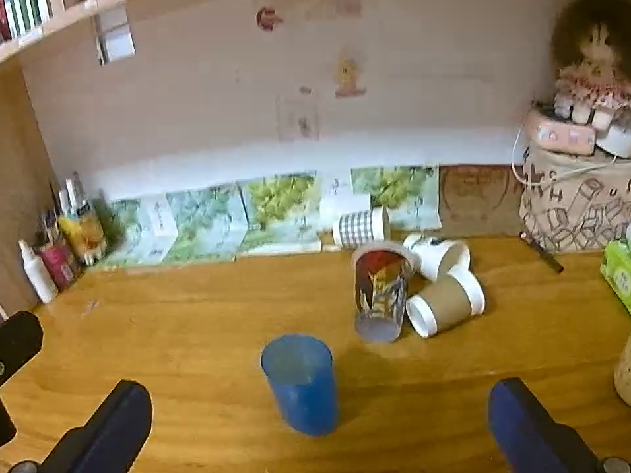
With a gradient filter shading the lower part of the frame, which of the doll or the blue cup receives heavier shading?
The blue cup.

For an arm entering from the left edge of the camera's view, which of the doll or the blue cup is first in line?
The blue cup.

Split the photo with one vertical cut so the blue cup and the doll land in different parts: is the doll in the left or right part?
Right.

